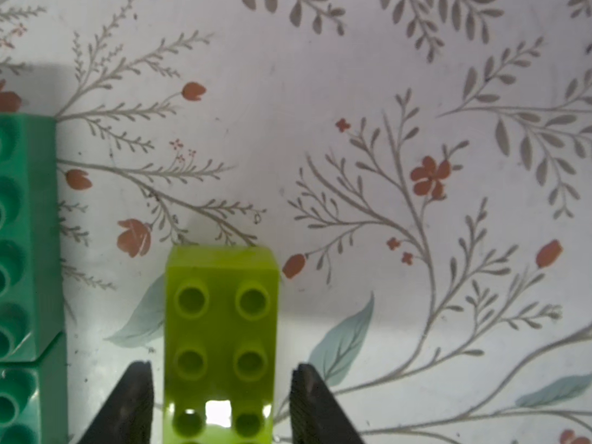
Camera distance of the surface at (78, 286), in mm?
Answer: 110
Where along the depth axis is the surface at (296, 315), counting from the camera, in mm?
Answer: 128
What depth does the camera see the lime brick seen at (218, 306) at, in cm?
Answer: 9.5
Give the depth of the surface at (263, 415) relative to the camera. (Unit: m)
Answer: 0.103
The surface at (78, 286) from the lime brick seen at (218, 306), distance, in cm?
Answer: 5.2
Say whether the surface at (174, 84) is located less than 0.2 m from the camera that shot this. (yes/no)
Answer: yes
